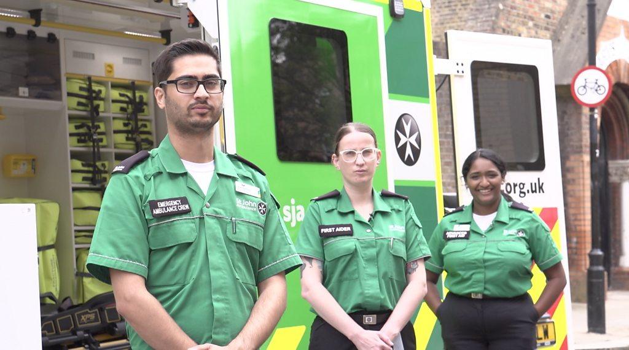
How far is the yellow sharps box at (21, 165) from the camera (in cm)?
720.7
